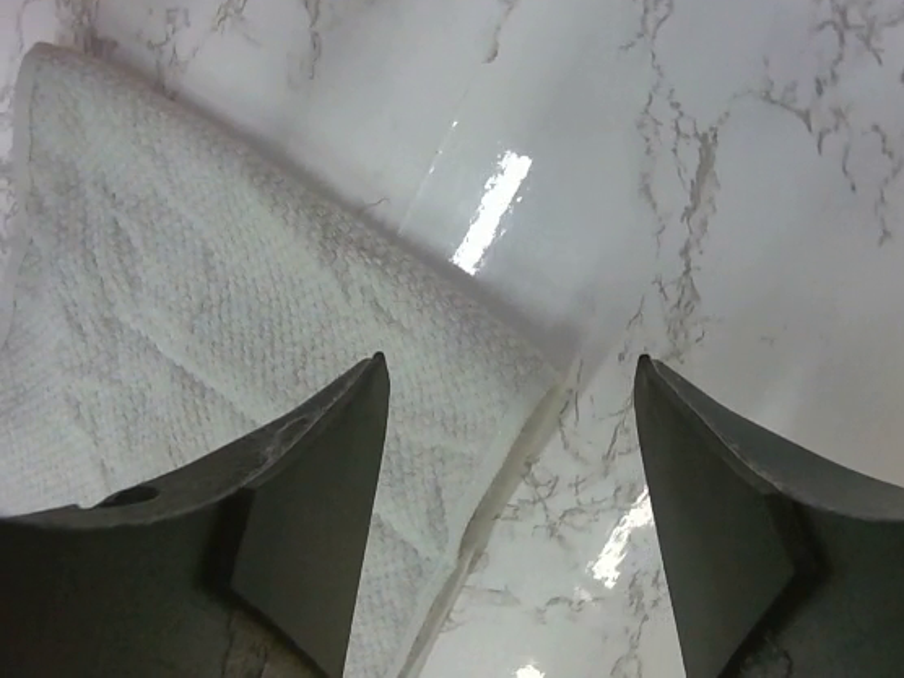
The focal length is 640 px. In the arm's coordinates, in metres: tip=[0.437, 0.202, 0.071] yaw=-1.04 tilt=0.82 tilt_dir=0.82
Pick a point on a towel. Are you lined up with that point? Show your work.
Towel: at (197, 291)
Where the gripper would land if it went straight down: (565, 337)
Error right in the image ≈ -0.149 m
Error up in the image ≈ 0.012 m
Image right, in the arm's axes = (cos(yaw), sin(yaw)) = (cos(-1.04), sin(-1.04)) = (0.506, -0.862)
Image up, in the arm's axes = (-sin(yaw), cos(yaw)) = (0.862, 0.506)
Move = error right · image right + error up · image up = -0.149 · (0.506, -0.862) + 0.012 · (0.862, 0.506) = (-0.065, 0.135) m
Goal = tip + move = (0.437, 0.202) + (-0.065, 0.135) = (0.372, 0.337) m
Distance to move = √((-0.065)² + 0.135²) = 0.150 m
Lined up (within 0.02 m)? 0.150 ≥ 0.02, so no
